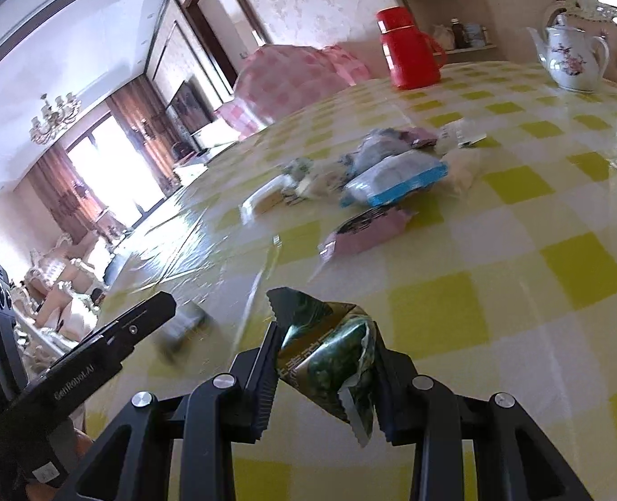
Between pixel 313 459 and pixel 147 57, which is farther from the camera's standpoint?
pixel 147 57

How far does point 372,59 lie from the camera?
1178mm

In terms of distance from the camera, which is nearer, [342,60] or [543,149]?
[543,149]

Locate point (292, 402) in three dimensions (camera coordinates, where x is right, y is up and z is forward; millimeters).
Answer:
(-10, -90, 147)

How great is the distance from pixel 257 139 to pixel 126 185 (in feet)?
15.190

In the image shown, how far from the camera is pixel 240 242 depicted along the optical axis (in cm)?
32.6

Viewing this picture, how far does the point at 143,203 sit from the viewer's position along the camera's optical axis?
4.397m

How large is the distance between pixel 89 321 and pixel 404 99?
2.792 metres

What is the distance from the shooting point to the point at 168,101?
149.96 inches

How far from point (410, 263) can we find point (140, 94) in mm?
5542

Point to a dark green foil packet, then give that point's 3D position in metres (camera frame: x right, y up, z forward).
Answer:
(328, 354), at (0.006, -0.034, 0.085)

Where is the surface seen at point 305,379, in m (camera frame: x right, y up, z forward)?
(-0.001, -0.042, 0.083)

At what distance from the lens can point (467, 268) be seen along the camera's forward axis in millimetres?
163

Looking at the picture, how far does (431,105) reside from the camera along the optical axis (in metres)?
0.443

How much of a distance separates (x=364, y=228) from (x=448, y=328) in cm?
10.2

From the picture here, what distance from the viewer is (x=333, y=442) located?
0.118m

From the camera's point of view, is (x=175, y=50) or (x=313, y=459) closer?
(x=313, y=459)

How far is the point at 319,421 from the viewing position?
0.430ft
